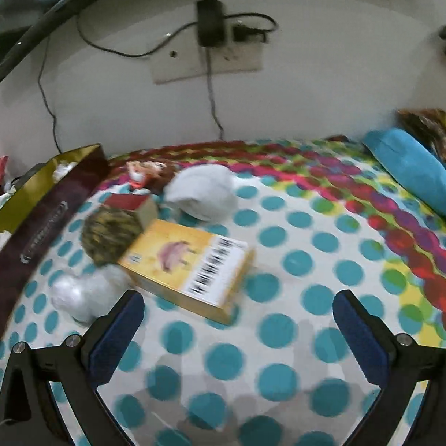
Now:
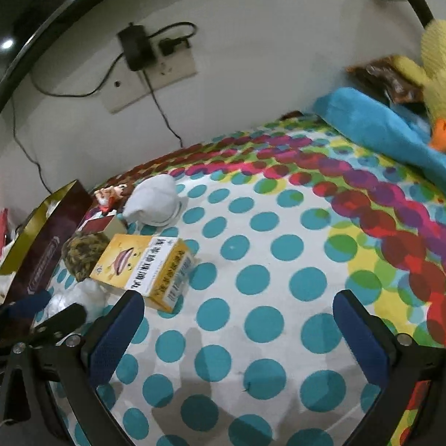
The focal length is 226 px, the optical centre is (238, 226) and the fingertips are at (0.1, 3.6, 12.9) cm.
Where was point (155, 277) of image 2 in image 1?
[225, 284]
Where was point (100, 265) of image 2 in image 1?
[136, 253]
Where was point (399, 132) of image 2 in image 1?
out of view
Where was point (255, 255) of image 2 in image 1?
[319, 275]
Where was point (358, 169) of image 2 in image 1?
[403, 210]
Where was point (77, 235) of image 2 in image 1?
[105, 209]
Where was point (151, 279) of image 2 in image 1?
[221, 286]
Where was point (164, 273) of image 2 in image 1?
[234, 280]
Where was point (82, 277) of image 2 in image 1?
[104, 261]
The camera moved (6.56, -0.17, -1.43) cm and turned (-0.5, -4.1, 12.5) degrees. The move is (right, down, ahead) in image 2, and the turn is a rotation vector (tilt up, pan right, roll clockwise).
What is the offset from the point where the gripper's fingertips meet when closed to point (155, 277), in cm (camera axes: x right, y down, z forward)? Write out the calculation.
Same point in image 1: (225, 284)
Lens distortion: small
With the camera's turn undone = (225, 284) rotated by (0.5, 4.1, -12.5) degrees = (254, 282)
Shift in x = 254 − 155 = 99 px
Pixels from centre = 254 − 238 = 16 px
Depth = (focal length × move right − pixels from centre × move ahead) / shift = (226 × 6.56 − 16 × (-1.43)) / 99 = (1482.56 − (-22.88)) / 99 = 1505.44 / 99 = 15.2 cm
Right of the camera ≈ -5.9 cm
Down from the camera ≈ 3.7 cm
Offset = (right, down, depth) − fingertips = (-5.9, 3.7, 15.2) − (0.1, 3.6, 12.9) = (-6.0, 0.1, 2.3) cm
Between the fingers? no
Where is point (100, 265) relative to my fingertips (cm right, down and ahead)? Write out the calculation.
Same point in image 1: (136, 253)
Lens distortion: too large to triangulate
Estimated depth ≈ 17.3 cm
Right of the camera ≈ -12.4 cm
Down from the camera ≈ 3.5 cm
Offset = (right, down, depth) − fingertips = (-12.4, 3.5, 17.3) − (0.1, 3.6, 12.9) = (-12.5, -0.1, 4.4) cm
Between the fingers? no
